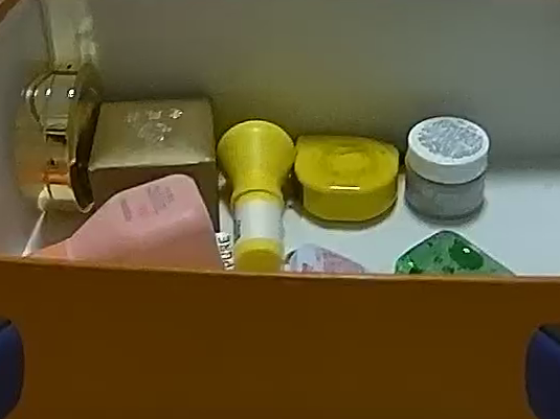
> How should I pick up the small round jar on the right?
Grip it gently around its sides and keep it upright.
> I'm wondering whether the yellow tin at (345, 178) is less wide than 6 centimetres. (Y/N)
Y
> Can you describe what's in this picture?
An open orange box with a white interior holds a mix of small containers, including gold, pink, yellow and green ones.
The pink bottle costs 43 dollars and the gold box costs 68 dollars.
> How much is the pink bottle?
43 dollars
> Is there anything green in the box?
Yes, a green item.
